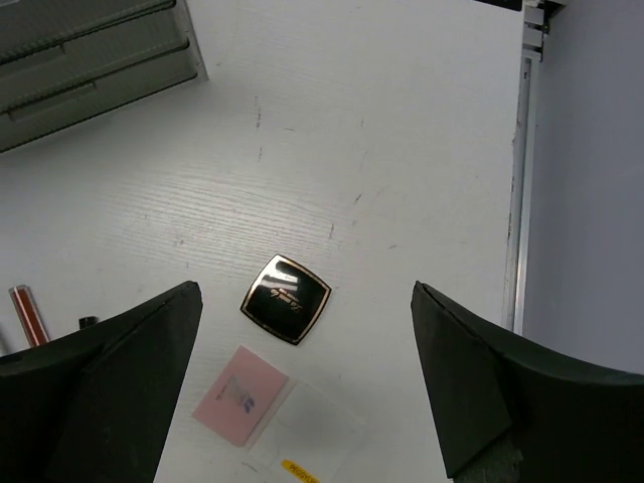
From the surface at column 420, row 132 to the surface at column 452, row 250 it is 129 mm.
The surface at column 436, row 63 has a depth from the camera of 429 mm.
Measured from the camera, the surface at column 452, row 250 sits behind the surface at column 438, row 381 by 288 mm.
Comparing the surface at column 158, row 436 with the surface at column 410, row 447, the object at greater depth is the surface at column 410, row 447.
